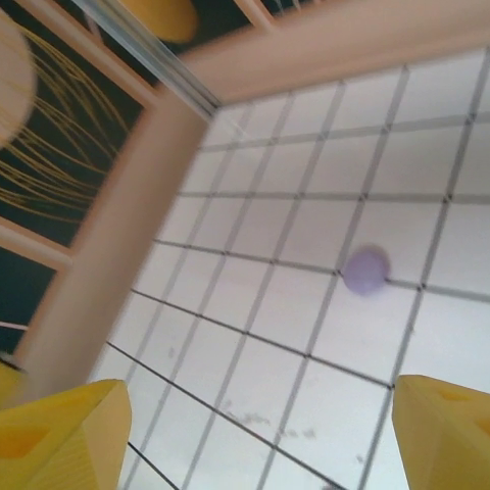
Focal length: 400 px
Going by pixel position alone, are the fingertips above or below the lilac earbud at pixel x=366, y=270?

below

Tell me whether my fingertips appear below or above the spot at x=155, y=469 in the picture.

above

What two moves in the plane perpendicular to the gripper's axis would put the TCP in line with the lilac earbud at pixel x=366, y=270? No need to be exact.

12 centimetres right, 14 centimetres down

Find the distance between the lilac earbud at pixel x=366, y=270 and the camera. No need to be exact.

around 42 centimetres

